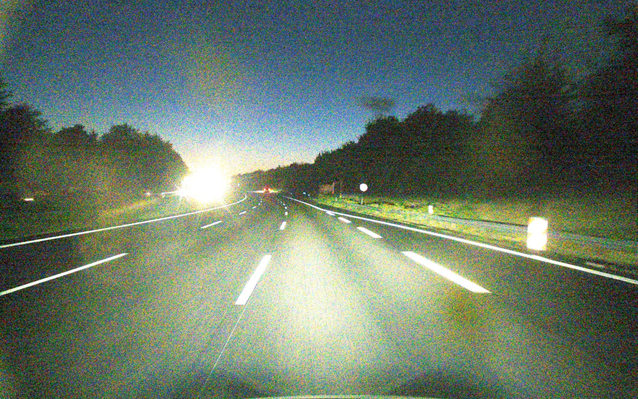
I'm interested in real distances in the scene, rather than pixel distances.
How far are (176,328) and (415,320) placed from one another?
2862mm

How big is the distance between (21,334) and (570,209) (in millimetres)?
21074

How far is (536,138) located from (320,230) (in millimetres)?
11082

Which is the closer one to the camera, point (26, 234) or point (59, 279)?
point (59, 279)

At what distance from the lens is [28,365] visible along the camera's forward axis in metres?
4.75

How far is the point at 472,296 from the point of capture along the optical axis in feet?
27.2

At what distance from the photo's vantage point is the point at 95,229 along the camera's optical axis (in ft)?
73.5

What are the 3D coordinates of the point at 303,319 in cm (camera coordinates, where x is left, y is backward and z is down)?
(25, -667, 146)

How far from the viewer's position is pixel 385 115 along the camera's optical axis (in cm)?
6715

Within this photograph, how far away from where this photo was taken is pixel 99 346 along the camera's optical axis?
5365 mm

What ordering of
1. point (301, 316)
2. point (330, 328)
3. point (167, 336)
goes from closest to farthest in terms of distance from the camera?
point (167, 336), point (330, 328), point (301, 316)

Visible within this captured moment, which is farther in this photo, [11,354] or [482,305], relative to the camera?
[482,305]

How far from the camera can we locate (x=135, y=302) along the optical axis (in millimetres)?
7639

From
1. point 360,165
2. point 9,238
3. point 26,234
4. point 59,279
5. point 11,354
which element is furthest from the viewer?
point 360,165

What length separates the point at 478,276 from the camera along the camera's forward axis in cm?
1021

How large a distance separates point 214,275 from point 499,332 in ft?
18.9

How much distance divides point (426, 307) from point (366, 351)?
2.30 m

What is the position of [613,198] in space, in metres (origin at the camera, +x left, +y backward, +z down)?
(-10.75, -19.92, 0.09)

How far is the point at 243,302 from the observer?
25.0 feet

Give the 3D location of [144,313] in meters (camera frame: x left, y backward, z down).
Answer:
(2.31, -6.87, 1.43)

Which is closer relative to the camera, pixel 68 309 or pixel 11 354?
pixel 11 354

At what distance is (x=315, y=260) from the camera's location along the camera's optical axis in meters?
12.8

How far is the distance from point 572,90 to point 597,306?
18.4 m
